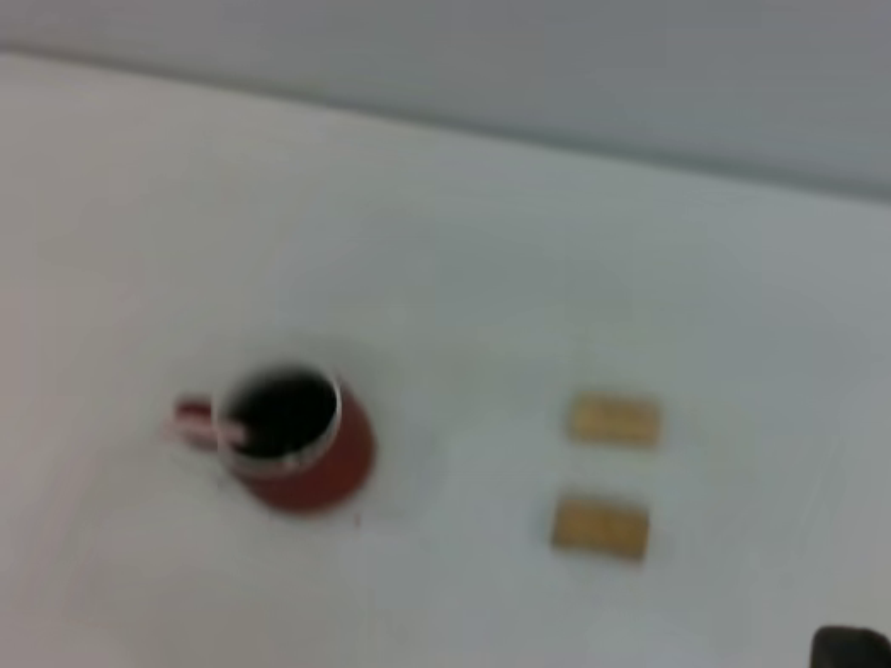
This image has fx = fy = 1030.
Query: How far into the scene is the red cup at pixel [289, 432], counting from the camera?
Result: About 67.9 cm.
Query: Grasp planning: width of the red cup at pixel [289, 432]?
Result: About 10.2 cm.
